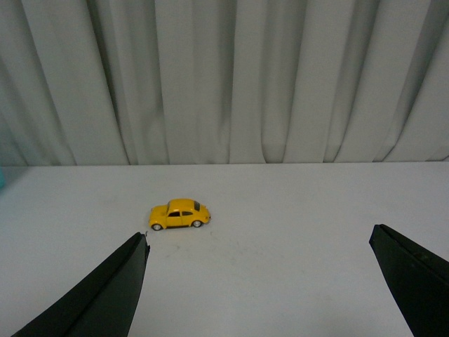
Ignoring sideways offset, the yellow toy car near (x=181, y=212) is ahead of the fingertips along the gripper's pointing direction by 28 cm.
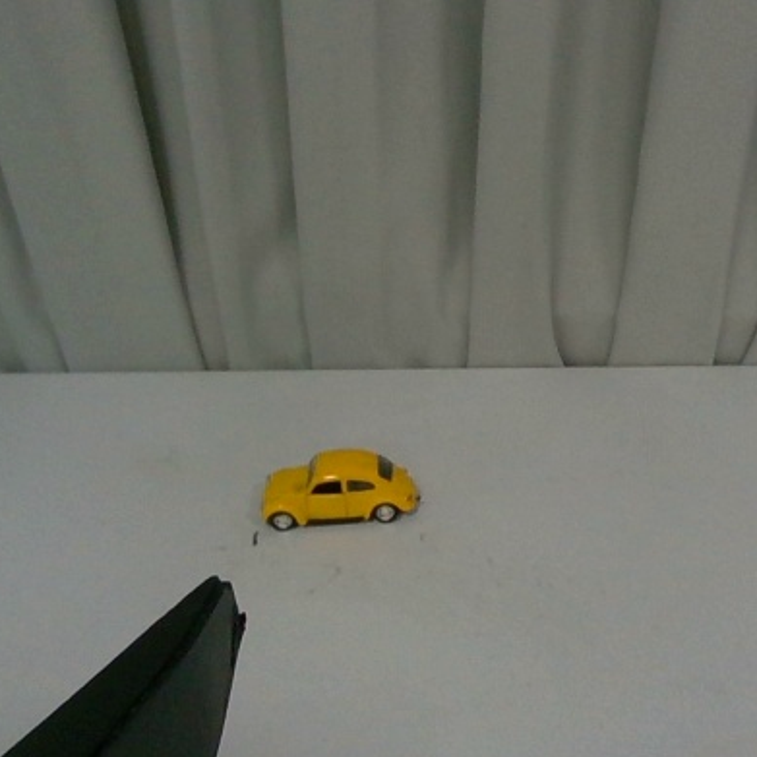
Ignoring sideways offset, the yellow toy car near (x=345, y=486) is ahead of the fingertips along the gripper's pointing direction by 32 cm.
